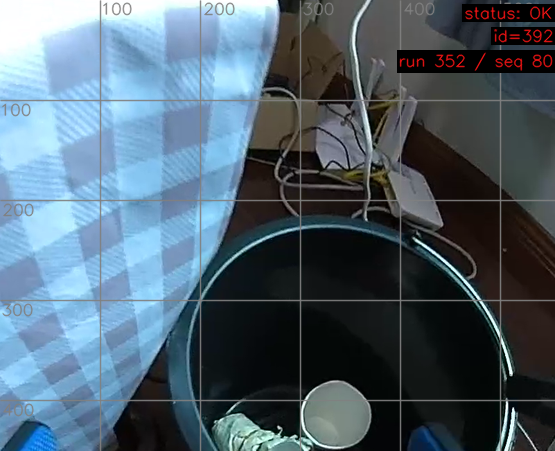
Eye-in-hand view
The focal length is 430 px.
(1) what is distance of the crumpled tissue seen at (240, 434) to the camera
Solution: 14.1 in
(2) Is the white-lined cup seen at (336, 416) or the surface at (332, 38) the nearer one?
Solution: The white-lined cup seen at (336, 416)
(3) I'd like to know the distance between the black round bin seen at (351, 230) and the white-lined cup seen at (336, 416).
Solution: 6.9 in
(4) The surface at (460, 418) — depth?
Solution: 11.2 in
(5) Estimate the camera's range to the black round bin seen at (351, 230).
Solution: 12.8 in
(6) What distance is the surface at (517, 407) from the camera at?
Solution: 5.5 in
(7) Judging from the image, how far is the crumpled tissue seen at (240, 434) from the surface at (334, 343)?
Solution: 4.9 in
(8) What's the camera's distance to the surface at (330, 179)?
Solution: 29.9 in
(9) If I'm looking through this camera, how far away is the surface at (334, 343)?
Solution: 15.7 in
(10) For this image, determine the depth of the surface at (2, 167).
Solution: 3.3 in
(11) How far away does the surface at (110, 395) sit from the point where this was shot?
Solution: 7.6 in
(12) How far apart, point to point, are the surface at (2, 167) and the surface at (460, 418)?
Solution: 13.0 in
